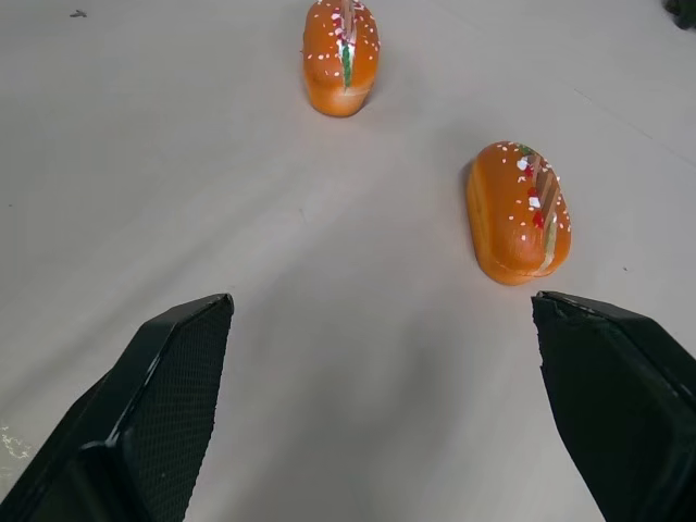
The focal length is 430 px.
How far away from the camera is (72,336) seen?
177mm

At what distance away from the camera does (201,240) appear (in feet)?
0.684

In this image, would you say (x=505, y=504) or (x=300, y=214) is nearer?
(x=505, y=504)

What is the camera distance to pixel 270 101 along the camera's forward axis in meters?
0.262

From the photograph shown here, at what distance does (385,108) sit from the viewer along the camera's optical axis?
27.7cm

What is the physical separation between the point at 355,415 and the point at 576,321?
118 millimetres

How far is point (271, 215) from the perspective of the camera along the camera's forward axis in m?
0.223

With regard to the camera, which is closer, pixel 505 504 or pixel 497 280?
pixel 505 504

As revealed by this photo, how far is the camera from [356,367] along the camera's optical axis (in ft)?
0.626

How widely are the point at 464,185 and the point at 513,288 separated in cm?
7.0

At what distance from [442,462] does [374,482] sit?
0.029 meters

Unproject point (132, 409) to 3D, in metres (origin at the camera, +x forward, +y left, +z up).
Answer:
(0.059, 0.029, -0.020)

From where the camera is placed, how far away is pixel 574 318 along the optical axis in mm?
82

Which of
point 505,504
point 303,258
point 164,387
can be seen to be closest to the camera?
point 164,387

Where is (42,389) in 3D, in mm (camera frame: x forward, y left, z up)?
(166, 116, -49)

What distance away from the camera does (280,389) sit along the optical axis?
175mm

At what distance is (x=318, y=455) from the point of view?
0.167 m

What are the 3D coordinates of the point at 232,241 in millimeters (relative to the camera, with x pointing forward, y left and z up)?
(211, 54, 11)

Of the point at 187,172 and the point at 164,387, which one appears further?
the point at 187,172

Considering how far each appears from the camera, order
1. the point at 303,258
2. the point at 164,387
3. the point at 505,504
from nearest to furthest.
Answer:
the point at 164,387, the point at 505,504, the point at 303,258

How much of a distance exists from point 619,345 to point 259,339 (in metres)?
0.144

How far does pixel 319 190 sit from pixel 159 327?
173 mm

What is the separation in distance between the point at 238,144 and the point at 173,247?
2.90 inches
